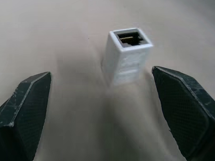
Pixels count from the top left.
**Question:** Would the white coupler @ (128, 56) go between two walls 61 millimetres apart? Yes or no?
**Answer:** Yes.

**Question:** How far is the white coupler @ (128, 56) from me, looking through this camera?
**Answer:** Approx. 91 millimetres.

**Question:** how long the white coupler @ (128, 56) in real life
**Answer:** Approx. 39 millimetres.

